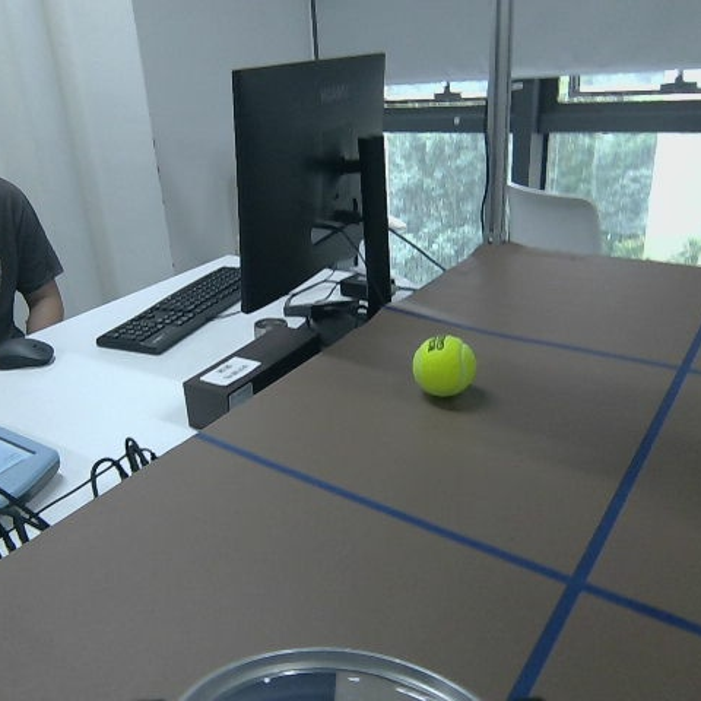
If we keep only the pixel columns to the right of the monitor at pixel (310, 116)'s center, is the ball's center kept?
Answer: yes
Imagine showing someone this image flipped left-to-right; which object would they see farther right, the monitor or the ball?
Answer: the monitor
